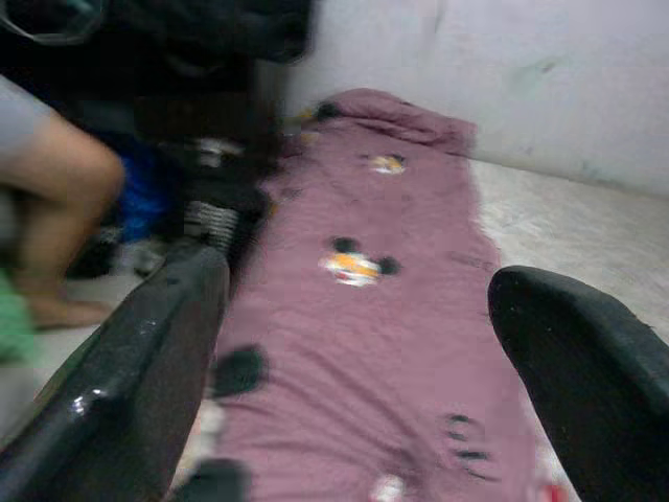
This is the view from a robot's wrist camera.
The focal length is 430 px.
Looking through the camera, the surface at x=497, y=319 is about 10cm away.
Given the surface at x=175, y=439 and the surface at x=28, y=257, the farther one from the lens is the surface at x=28, y=257.
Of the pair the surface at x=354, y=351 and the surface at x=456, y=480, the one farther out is the surface at x=354, y=351.
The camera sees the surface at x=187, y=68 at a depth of 91cm.
